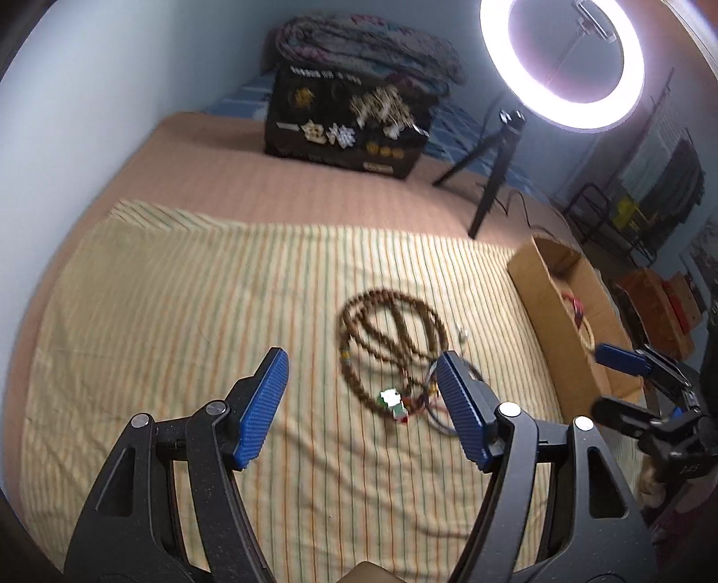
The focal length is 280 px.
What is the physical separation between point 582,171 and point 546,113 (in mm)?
2114

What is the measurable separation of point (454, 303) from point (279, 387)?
224mm

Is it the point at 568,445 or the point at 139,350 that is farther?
the point at 139,350

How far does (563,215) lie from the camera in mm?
1626

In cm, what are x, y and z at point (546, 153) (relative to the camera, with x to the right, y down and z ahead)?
(135.5, -94.4, 150.4)

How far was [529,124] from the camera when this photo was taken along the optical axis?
1359 millimetres

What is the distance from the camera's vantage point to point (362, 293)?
0.256 meters

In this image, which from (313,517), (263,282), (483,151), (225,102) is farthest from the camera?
(225,102)

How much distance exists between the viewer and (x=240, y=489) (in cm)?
13.0

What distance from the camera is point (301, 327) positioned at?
8.55 inches

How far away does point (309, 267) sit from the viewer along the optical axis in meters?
0.257

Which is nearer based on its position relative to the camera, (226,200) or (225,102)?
(226,200)

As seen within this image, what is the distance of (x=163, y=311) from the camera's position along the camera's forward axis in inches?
7.16

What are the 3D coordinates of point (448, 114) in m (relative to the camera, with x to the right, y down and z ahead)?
(0.391, -0.742, 1.008)

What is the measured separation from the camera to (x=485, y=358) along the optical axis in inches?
9.76

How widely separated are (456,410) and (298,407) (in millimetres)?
128

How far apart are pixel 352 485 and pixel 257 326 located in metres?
0.140
